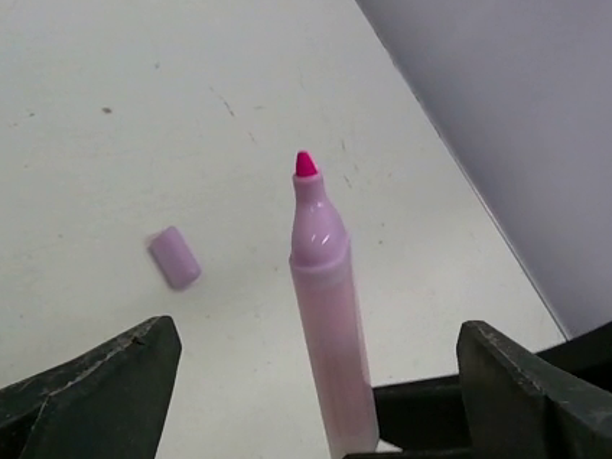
I need to know whether the pink highlighter is less than 0.83 cm from the hand's fingertips.
Nope
Is the purple cap positioned less than 57 cm from the arm's fingertips?
Yep
